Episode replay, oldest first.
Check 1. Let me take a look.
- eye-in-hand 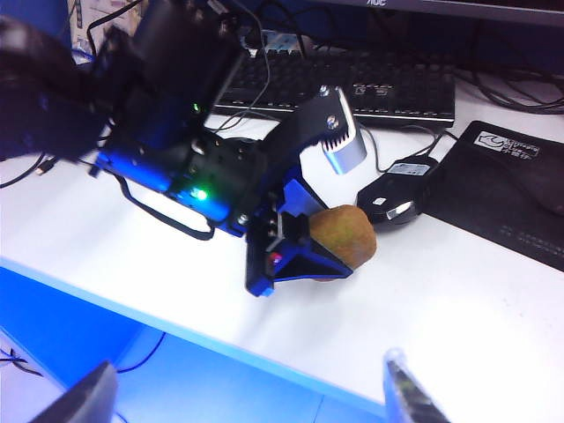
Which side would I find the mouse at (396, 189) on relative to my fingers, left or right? Right.
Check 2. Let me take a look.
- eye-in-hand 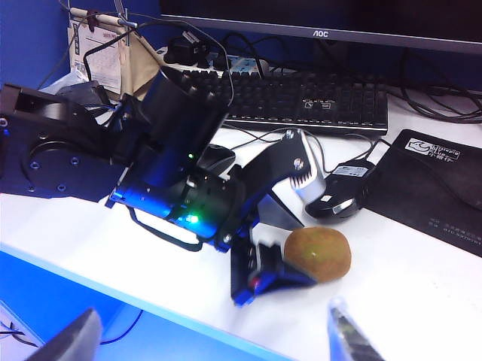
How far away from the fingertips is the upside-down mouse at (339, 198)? 338 mm.
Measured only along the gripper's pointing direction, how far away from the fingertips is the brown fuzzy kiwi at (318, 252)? 200 mm.
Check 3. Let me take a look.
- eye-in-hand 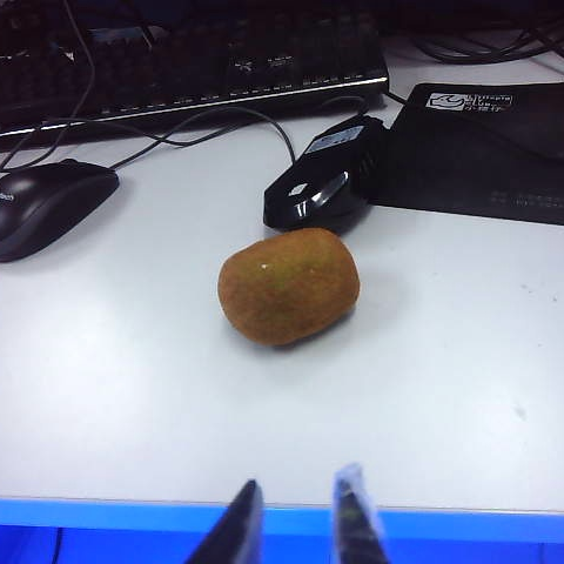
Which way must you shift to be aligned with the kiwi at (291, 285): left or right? Left.
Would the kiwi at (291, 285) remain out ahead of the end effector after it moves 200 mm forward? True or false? False.
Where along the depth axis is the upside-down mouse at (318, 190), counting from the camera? 316 mm.
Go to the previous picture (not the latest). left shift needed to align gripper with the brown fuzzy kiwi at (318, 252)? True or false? False.
